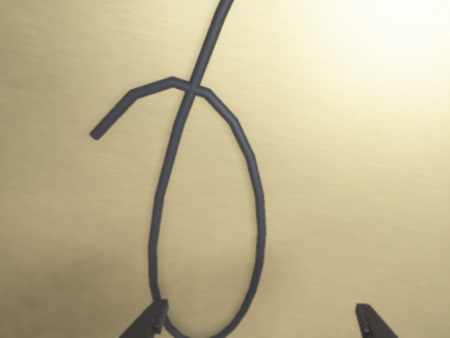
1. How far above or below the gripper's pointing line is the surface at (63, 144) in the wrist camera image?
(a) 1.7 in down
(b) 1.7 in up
(b)
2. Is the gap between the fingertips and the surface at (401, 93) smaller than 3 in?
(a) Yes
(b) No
(b)
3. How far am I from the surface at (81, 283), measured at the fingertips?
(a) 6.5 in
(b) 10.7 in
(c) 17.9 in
(a)
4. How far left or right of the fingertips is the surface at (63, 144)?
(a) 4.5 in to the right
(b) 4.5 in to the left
(b)
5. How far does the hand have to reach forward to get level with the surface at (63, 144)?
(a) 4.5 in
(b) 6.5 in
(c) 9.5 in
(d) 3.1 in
(d)
